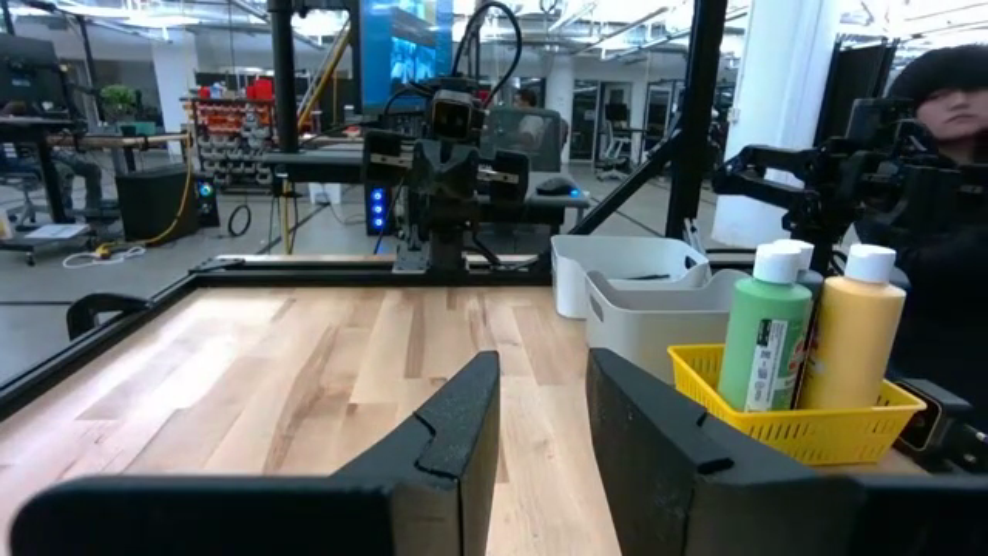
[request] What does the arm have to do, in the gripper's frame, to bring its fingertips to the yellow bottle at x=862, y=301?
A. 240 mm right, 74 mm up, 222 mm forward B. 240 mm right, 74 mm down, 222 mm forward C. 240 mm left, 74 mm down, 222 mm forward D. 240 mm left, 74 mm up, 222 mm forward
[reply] B. 240 mm right, 74 mm down, 222 mm forward
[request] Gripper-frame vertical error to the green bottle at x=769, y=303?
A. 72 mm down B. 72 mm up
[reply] A. 72 mm down
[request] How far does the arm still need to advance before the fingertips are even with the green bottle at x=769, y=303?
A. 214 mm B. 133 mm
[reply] A. 214 mm
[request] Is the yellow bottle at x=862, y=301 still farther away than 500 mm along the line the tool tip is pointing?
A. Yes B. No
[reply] B. No
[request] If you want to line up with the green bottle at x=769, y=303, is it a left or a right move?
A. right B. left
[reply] A. right
